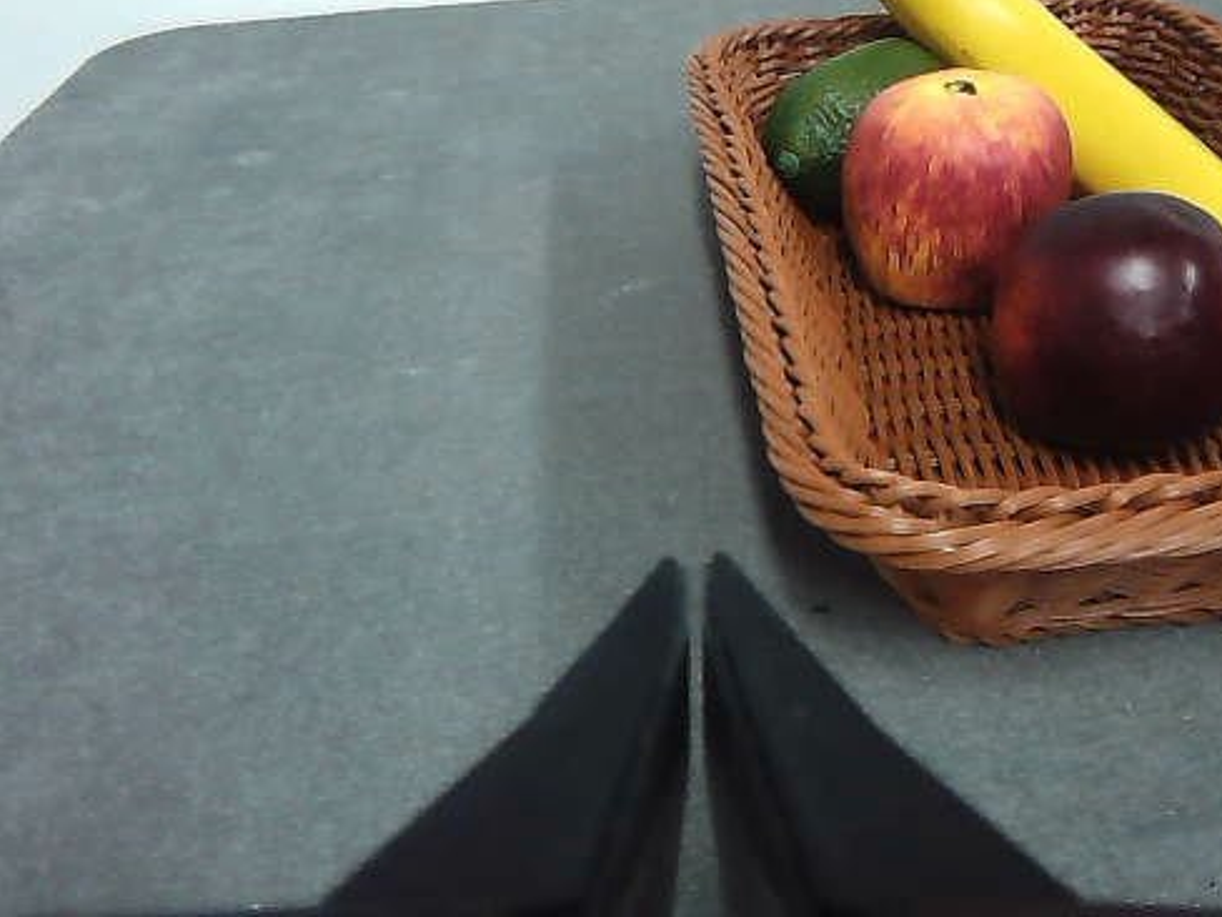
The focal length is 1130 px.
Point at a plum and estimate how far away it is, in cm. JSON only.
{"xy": [1123, 319], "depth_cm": 26.1}
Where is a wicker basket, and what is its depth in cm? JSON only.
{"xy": [880, 479], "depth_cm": 21.6}
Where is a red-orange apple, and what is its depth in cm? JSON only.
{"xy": [955, 184], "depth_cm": 32.3}
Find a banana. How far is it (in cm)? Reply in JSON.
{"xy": [1030, 41], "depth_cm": 38.7}
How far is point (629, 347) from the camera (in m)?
0.371
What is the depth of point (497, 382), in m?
0.359
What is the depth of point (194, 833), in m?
0.232
